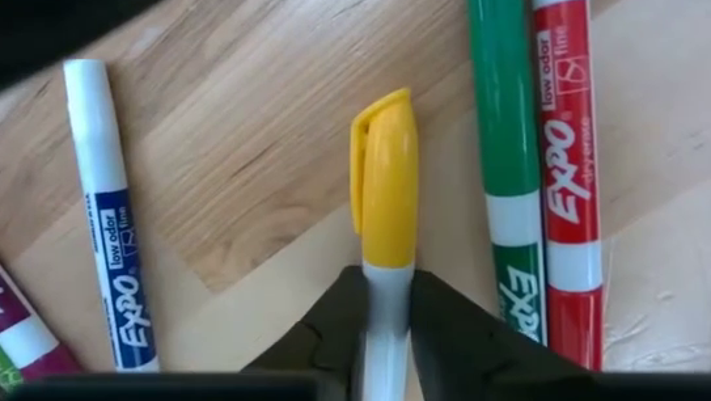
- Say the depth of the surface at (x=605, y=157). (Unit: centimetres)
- Roughly 9.5 centimetres.
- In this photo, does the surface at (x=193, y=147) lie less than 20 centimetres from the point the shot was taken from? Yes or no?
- Yes
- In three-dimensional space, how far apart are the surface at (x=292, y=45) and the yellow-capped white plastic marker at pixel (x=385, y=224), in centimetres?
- 4.5 centimetres or so.
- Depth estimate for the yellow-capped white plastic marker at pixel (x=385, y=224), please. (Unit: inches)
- Roughly 3.8 inches.
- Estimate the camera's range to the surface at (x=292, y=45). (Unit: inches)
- 3.8 inches or so.
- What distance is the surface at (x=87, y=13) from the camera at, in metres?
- I'd estimate 0.100 metres.
